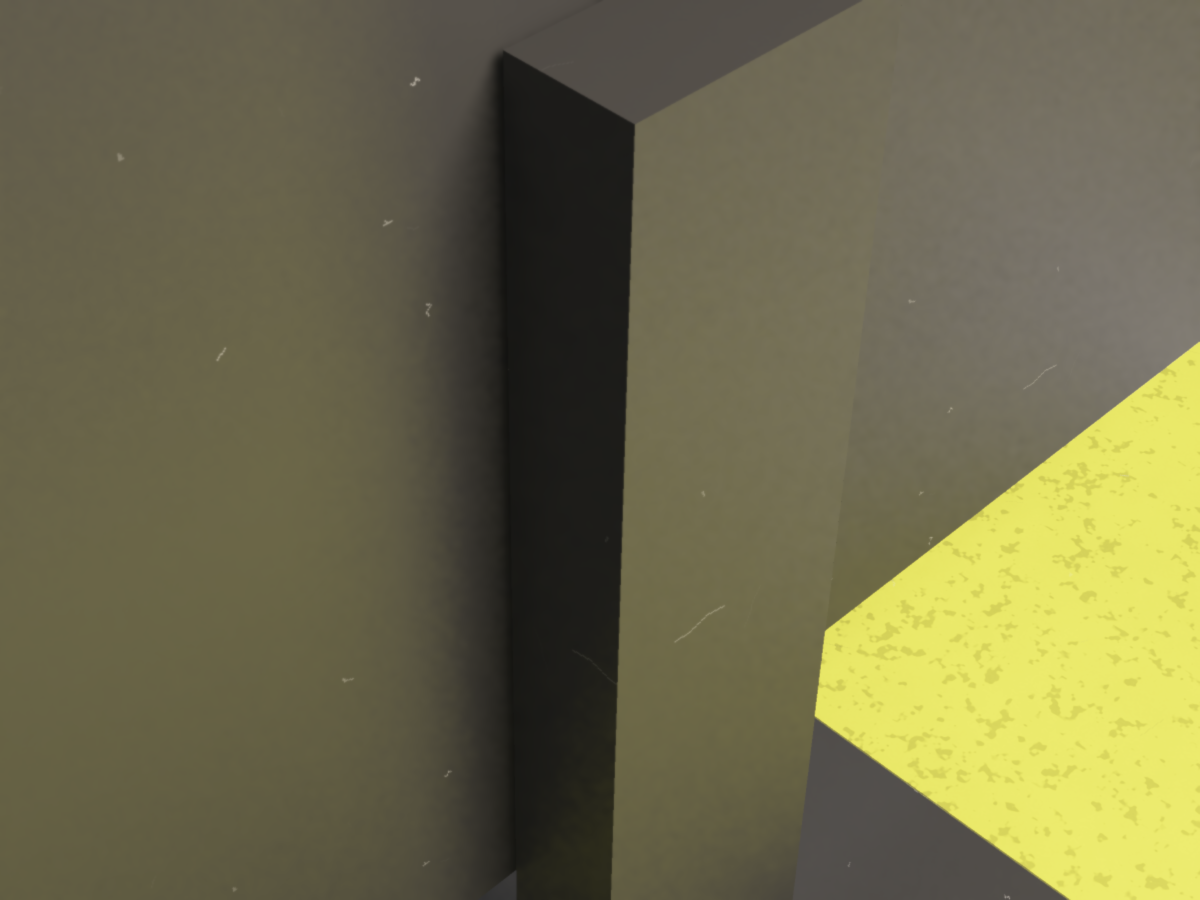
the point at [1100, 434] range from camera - 26.2 inches
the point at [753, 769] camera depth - 16.1 inches
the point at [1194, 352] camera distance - 27.4 inches
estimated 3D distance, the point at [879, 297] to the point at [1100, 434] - 10.8 inches
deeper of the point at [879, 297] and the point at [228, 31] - the point at [879, 297]
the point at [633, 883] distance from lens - 15.6 inches
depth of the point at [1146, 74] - 17.5 inches
